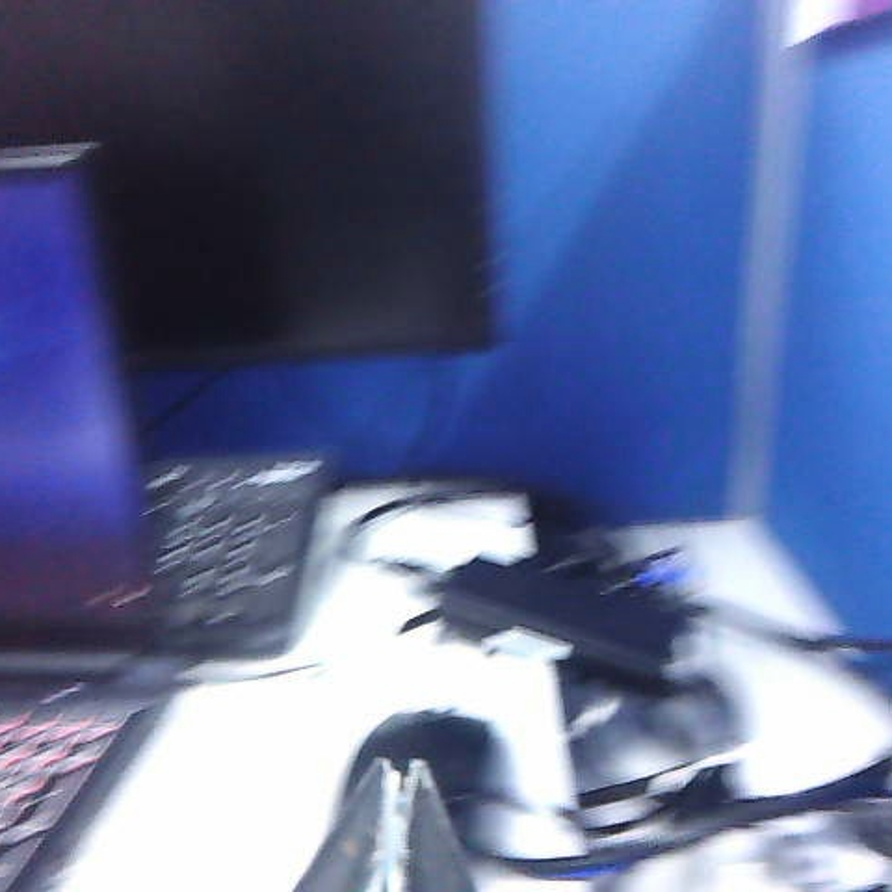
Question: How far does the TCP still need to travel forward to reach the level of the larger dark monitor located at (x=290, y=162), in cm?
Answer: Around 40.2 cm to go.

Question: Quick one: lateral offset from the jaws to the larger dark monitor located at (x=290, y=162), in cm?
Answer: 9.9 cm left, more or less.

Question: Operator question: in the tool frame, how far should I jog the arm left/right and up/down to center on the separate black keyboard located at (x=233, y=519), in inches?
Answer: Go 5.7 in left and 8.7 in down.

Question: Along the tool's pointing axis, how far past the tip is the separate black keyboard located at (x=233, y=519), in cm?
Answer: 34.2 cm along the approach axis.

